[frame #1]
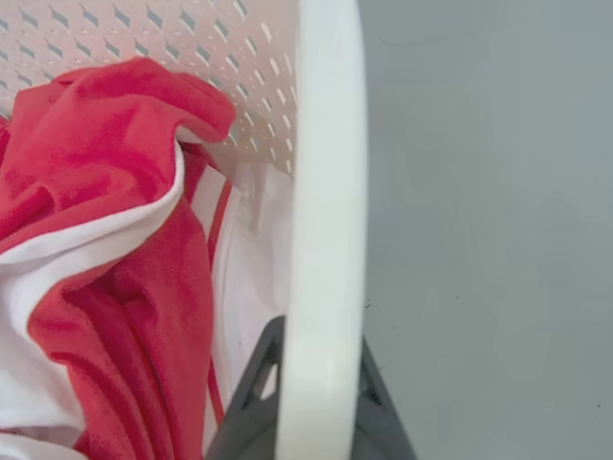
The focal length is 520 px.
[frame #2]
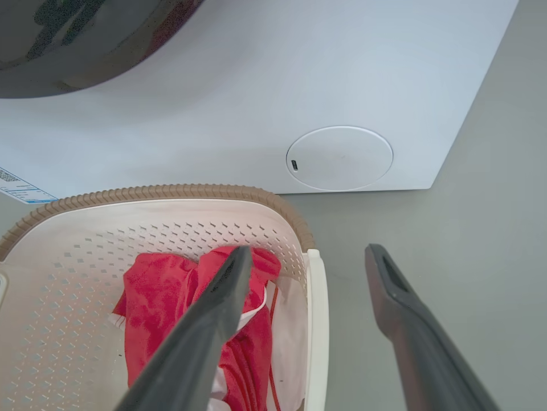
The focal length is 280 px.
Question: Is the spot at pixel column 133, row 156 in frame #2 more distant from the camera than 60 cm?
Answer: No.

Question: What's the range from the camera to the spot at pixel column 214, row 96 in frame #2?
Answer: Maybe 20.4 cm.

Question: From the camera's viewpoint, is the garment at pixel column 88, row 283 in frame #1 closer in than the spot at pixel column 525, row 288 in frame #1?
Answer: Yes.

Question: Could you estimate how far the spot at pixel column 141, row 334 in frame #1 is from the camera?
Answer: The camera is 16.1 cm from the spot at pixel column 141, row 334 in frame #1.

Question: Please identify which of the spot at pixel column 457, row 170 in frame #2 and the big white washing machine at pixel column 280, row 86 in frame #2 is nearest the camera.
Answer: The big white washing machine at pixel column 280, row 86 in frame #2, by the look of it.

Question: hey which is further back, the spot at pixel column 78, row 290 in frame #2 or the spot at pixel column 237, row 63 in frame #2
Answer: The spot at pixel column 78, row 290 in frame #2 is further.

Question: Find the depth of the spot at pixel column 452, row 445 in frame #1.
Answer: About 30.8 cm from the camera.

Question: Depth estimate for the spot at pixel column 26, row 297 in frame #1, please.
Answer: Maybe 14.2 cm.

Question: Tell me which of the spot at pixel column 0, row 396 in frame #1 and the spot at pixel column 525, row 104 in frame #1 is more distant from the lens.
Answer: The spot at pixel column 525, row 104 in frame #1 lies farther out.

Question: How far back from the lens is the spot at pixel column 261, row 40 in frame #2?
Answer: Approximately 15.8 cm.

